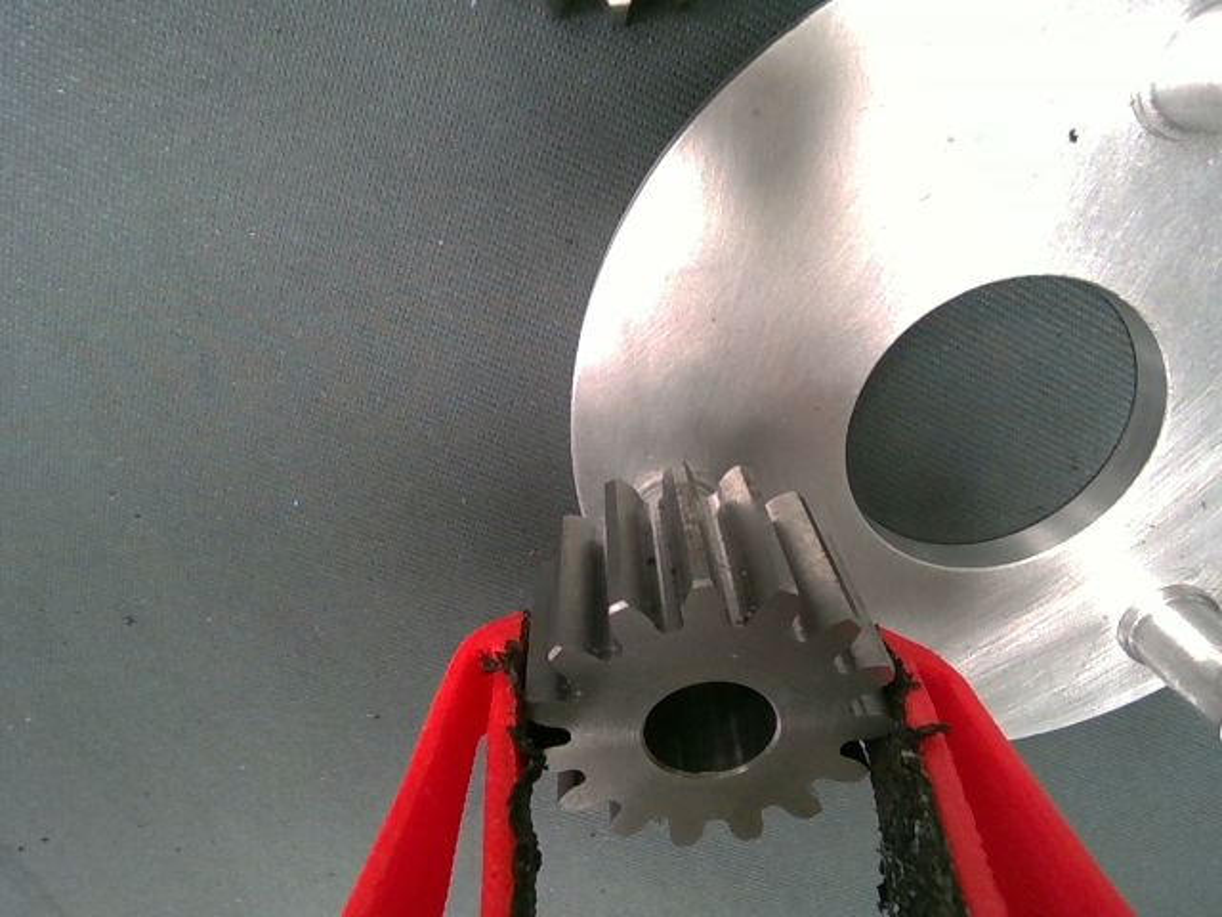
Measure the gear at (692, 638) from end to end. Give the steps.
Physical span: about 4.3 cm
Edges: (641, 494), (761, 830)
Apparent span = sqrt((761 - 641)^2 + (830 - 494)^2) = 357 px
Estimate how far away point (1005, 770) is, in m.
0.068
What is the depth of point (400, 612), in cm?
13.5
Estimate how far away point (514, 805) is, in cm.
7.2
